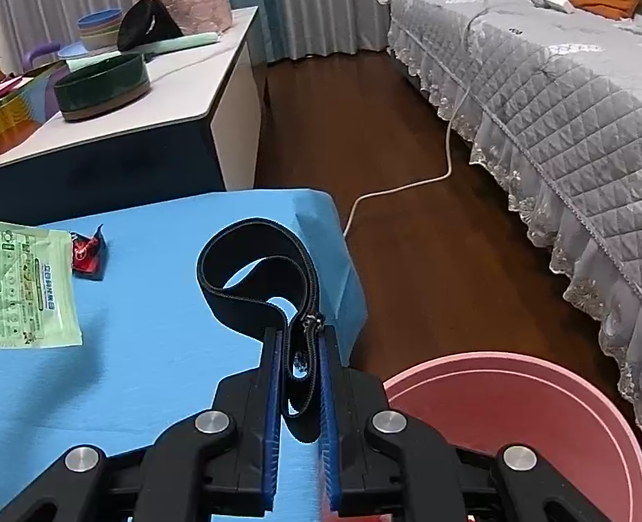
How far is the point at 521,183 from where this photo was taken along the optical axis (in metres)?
0.748

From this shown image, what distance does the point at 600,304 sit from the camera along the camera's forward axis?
0.553m

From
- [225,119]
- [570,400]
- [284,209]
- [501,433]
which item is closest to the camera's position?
[570,400]

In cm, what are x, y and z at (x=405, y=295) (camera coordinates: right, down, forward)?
(15.6, 6.5, 77.0)

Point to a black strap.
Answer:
(251, 269)

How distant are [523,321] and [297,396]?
2.261 ft

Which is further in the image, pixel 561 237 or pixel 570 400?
pixel 561 237

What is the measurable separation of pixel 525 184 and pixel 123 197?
688 millimetres

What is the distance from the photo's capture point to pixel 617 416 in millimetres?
252

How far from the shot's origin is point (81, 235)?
41.3cm

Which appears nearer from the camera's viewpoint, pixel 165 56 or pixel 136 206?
pixel 136 206

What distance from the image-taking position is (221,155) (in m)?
0.497

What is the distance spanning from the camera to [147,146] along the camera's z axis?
0.447 metres

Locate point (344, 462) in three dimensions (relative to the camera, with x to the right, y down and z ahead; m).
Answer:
(0.005, 0.036, 0.070)

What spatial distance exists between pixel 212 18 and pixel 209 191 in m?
0.610

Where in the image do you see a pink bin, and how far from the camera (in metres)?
(520, 407), 0.324 metres

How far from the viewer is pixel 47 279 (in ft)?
0.905

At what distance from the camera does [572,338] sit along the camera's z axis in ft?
2.092

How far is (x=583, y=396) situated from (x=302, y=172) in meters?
0.982
